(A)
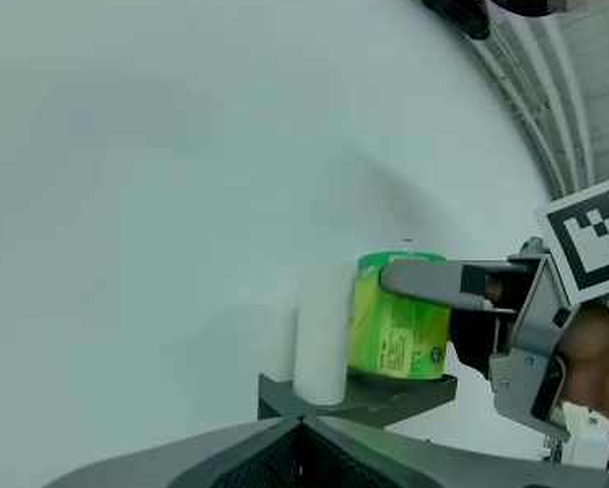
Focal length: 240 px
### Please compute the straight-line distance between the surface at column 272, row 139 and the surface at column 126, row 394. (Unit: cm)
25.9

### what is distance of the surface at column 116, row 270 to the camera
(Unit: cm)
15.0

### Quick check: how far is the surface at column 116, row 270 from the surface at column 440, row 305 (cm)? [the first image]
23.2

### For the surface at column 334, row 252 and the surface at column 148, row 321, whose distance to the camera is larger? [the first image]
surface at column 334, row 252

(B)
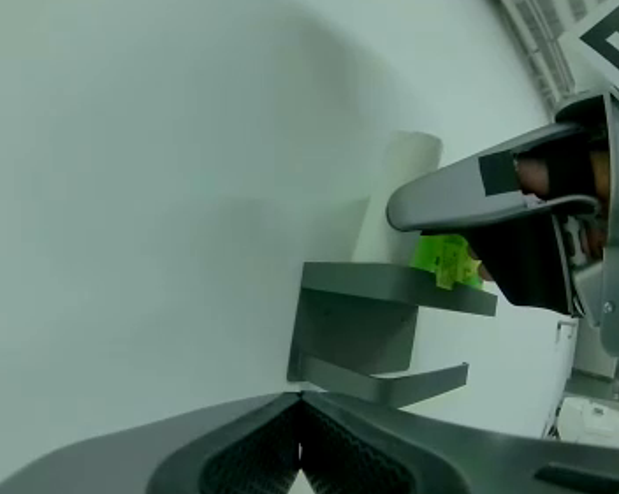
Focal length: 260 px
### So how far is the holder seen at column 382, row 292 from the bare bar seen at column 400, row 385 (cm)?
6.3

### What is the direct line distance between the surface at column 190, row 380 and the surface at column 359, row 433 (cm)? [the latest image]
12.6

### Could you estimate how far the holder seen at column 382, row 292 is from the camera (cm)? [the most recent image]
14.3

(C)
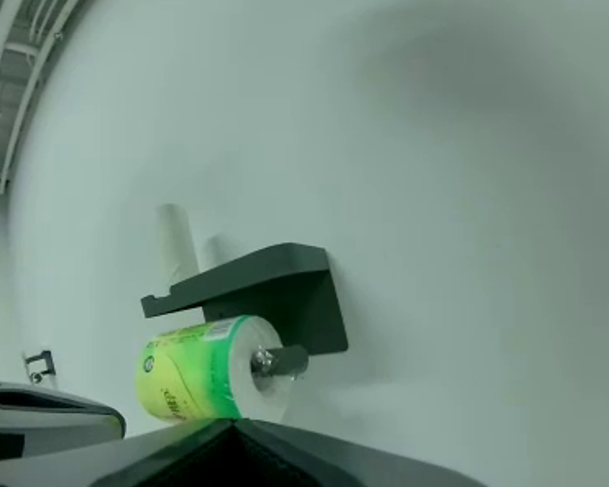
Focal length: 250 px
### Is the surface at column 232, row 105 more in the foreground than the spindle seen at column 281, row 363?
no

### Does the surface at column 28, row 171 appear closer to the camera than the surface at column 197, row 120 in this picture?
no

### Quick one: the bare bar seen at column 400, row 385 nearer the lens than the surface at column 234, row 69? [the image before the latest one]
yes

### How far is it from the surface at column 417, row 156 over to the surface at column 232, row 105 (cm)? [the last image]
21.1

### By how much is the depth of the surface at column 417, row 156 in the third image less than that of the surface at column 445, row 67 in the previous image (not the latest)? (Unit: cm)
20.1

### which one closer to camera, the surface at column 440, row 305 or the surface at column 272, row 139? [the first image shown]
surface at column 440, row 305

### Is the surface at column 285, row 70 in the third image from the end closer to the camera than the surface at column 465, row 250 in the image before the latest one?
no

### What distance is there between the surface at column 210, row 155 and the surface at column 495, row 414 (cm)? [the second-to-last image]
73.1

